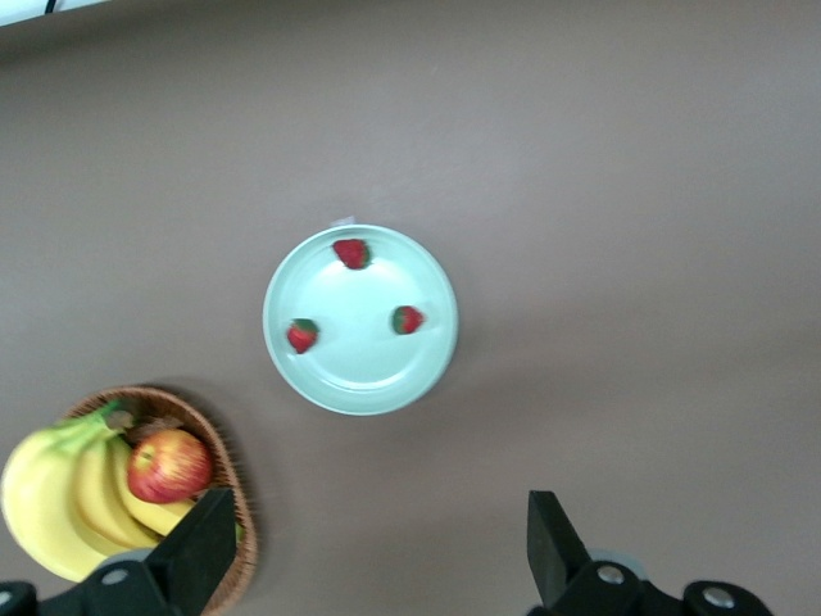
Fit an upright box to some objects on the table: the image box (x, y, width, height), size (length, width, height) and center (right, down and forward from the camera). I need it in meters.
light blue plate: [263, 225, 195, 191]; [0.196, 0.196, 0.023]; [-0.051, 0.014, 0.527] m

